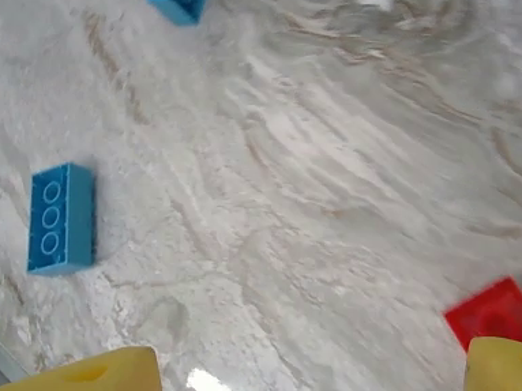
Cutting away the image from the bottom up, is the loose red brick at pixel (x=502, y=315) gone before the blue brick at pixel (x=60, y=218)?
Yes

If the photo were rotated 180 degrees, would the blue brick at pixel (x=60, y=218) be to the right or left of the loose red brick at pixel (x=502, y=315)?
Right

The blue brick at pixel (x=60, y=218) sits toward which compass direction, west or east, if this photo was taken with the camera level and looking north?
West

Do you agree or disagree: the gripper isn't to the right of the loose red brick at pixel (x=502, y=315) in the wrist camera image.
Agree

